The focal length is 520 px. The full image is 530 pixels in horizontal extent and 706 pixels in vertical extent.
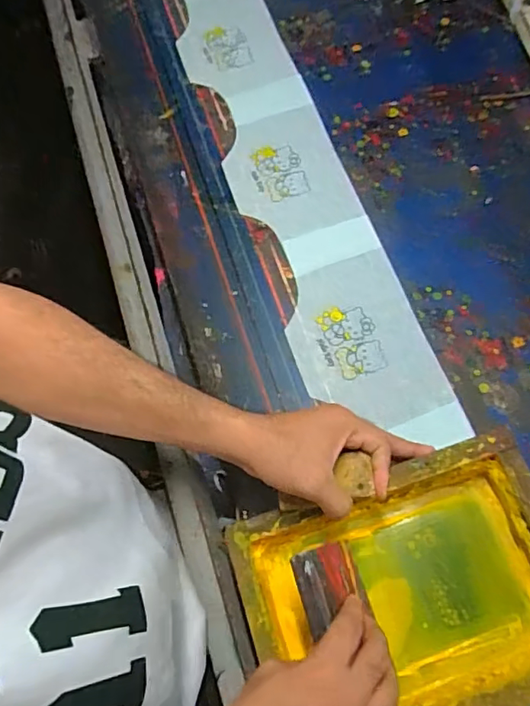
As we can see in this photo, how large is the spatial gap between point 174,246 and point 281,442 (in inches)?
12.46

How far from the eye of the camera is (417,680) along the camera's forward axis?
0.417 metres

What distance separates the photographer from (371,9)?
755 mm

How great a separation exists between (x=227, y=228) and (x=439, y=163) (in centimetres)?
27.0

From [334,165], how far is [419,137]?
0.378 feet

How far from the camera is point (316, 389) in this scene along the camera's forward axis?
1.750 ft

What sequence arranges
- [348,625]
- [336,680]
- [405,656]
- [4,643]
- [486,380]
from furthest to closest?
[486,380], [405,656], [348,625], [336,680], [4,643]

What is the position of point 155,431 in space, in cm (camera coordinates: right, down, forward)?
(-8.8, 6.6, 43.9)

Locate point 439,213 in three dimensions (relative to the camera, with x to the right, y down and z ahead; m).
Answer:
(0.205, -0.161, 0.598)

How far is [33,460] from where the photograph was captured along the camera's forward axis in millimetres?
329

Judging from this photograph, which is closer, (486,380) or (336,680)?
(336,680)

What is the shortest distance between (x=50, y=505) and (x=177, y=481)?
19.9cm

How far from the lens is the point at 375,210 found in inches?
24.01

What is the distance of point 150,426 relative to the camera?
1.432ft

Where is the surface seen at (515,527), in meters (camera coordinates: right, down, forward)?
(0.221, 0.154, 0.432)

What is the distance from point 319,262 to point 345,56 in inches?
13.32

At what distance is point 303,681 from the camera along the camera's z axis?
0.312m

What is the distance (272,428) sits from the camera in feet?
1.389

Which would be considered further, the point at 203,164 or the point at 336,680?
the point at 203,164

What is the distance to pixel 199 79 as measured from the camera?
0.738 m

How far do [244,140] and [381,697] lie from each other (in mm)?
610

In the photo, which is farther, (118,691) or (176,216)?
(176,216)

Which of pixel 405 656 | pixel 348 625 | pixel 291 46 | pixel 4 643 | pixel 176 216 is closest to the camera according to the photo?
pixel 4 643
